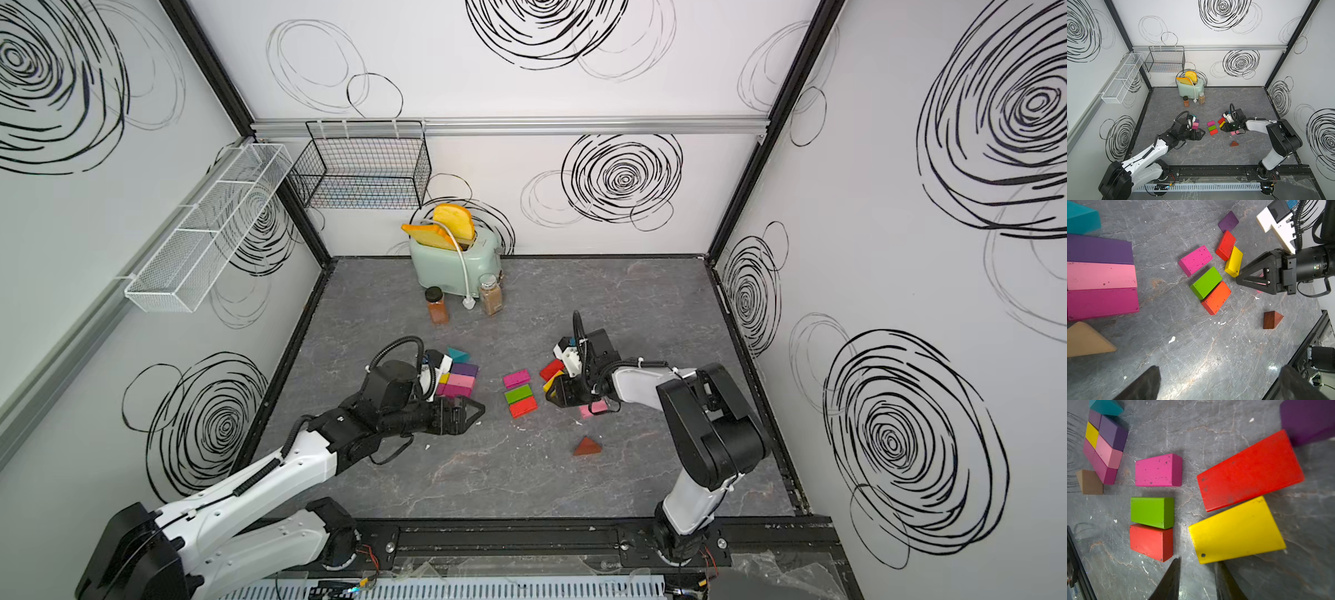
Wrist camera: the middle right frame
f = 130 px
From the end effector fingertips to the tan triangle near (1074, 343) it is 5.1 in.
